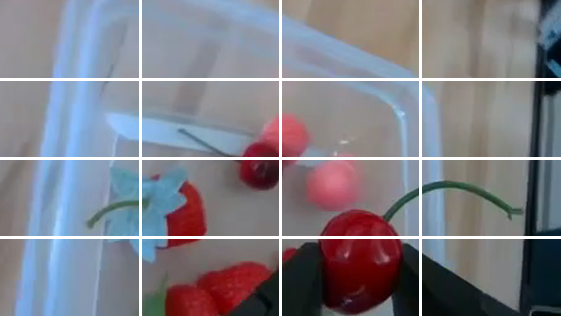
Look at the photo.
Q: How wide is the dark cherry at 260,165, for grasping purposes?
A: 2.2cm.
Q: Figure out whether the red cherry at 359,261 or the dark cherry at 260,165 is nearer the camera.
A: The red cherry.
